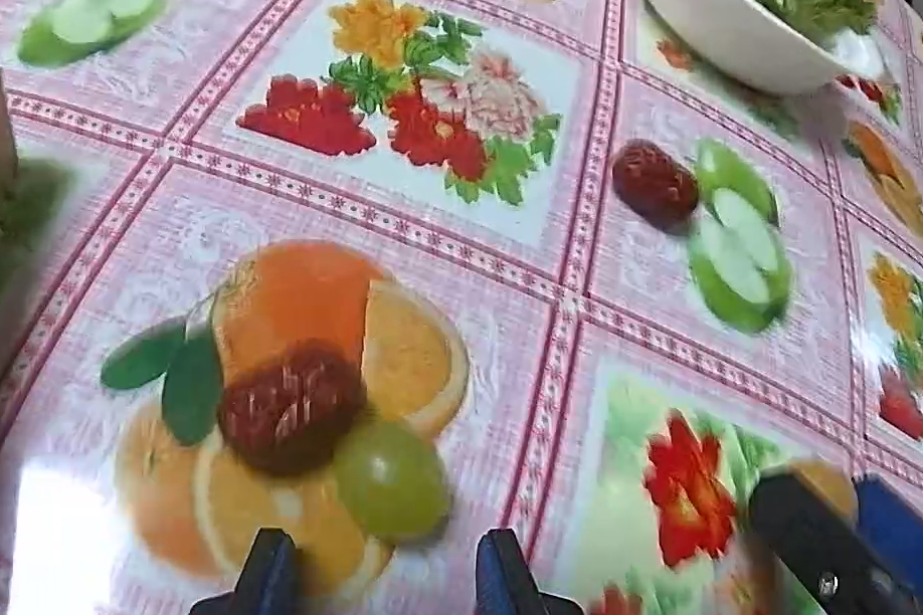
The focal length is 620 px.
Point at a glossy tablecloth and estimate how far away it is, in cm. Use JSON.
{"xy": [517, 293], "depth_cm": 16.4}
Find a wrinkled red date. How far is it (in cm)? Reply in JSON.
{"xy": [289, 405], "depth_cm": 12.3}
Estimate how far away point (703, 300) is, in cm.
17.7
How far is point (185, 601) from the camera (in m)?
0.119
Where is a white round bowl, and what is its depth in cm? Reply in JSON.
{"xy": [726, 21], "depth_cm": 19.8}
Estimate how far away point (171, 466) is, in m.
0.130
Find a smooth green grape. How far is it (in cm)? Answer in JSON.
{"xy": [395, 482], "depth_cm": 12.2}
